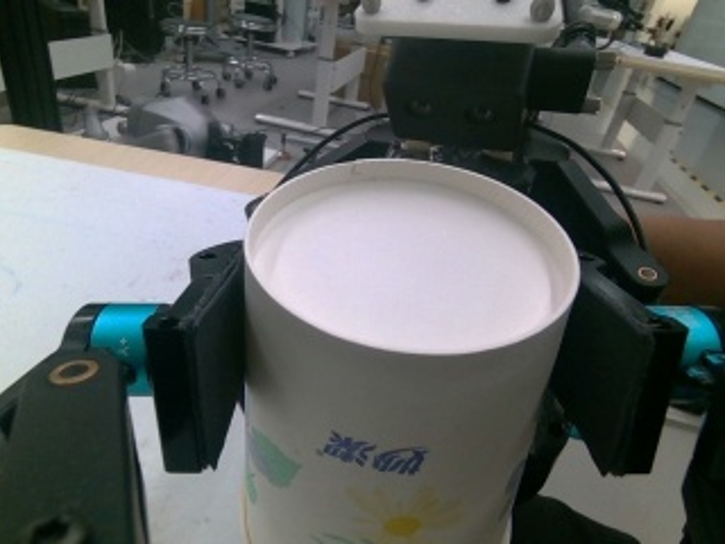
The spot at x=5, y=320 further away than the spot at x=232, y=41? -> no
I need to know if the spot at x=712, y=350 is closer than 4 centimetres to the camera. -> no
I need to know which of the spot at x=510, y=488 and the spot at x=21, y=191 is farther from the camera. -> spot at x=21, y=191
